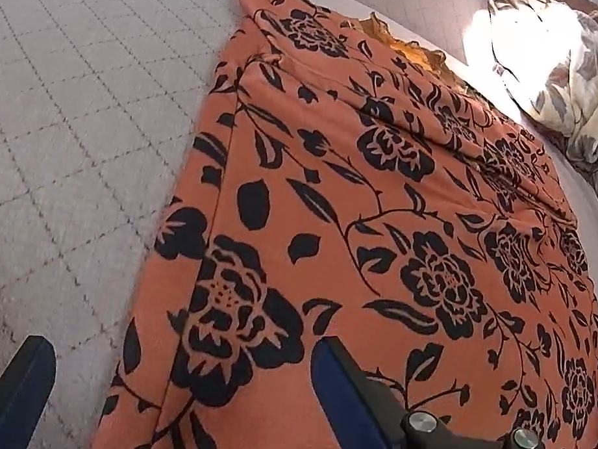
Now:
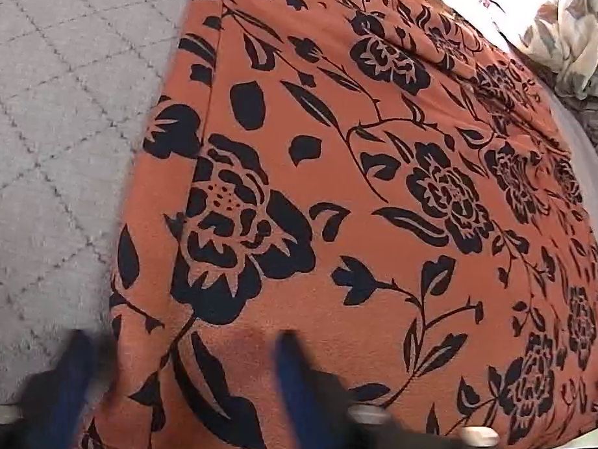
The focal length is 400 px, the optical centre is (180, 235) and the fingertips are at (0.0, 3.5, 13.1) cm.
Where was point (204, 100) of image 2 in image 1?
[212, 202]
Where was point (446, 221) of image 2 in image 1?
[437, 309]
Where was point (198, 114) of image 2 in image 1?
[205, 216]
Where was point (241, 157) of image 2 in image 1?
[242, 257]
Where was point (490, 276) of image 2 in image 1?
[479, 359]
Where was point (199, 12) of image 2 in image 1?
[214, 108]
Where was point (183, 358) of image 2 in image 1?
[182, 434]
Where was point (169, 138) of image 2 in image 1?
[177, 240]
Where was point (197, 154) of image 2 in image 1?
[202, 255]
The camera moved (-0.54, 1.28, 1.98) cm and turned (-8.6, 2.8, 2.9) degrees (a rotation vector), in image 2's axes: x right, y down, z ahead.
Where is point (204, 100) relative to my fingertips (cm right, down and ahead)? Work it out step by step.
Same point in image 1: (212, 202)
Lens distortion: too large to triangulate
Depth by eye: about 15.9 cm
Right of the camera: about 1.0 cm
Down from the camera: about -5.6 cm
Offset = (right, down, depth) - fingertips = (1.0, -5.6, 15.9) - (0.0, 3.5, 13.1) = (1.0, -9.1, 2.8) cm
If I closed now, would that point be between the fingertips? no
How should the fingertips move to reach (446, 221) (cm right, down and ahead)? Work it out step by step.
Same point in image 1: (437, 309)
Lens distortion: significant, but it mostly cancels in the depth
Corrected for the turn = (437, 309) rotated by (8.6, -2.8, -2.9) degrees = (409, 235)
Shift in x = 409 - 446 = -37 px
Pixels from centre = 409 - 180 = 229 px
Depth = (focal length * move right - pixels from centre * move ahead) / shift = (400 * (-0.54) - 229 * 1.98) / (-37) = (-216 - 453.42) / (-37) = -669.42 / (-37) = 18.1 cm
Right of the camera: about 14.3 cm
Down from the camera: about -0.7 cm
Offset = (right, down, depth) - fingertips = (14.3, -0.7, 18.1) - (0.0, 3.5, 13.1) = (14.3, -4.2, 5.0) cm
If I closed now, would that point be between the fingertips? no
